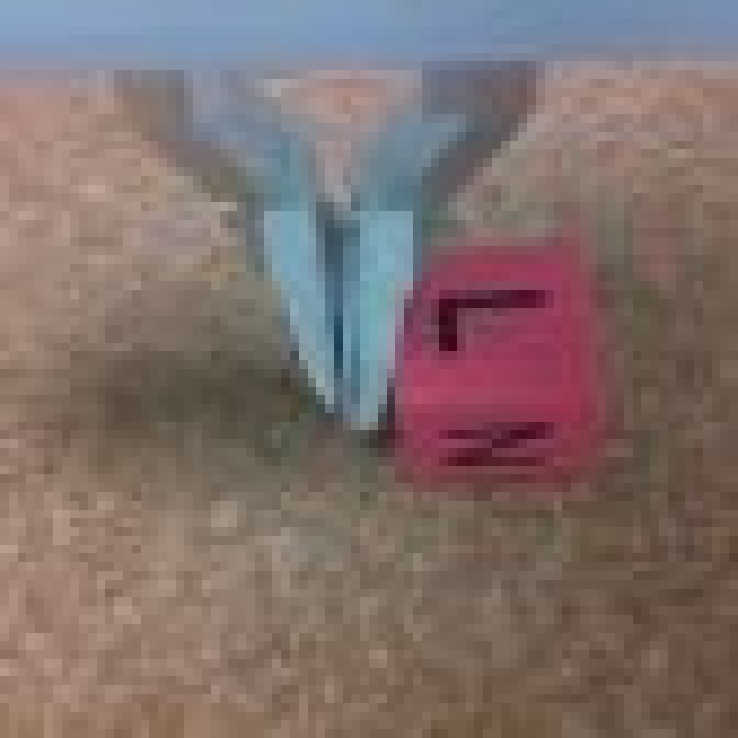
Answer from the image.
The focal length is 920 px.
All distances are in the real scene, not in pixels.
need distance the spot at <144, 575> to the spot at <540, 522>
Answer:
78 mm.
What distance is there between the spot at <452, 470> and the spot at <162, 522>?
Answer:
59 mm.
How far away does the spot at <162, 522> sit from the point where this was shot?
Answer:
186 mm.
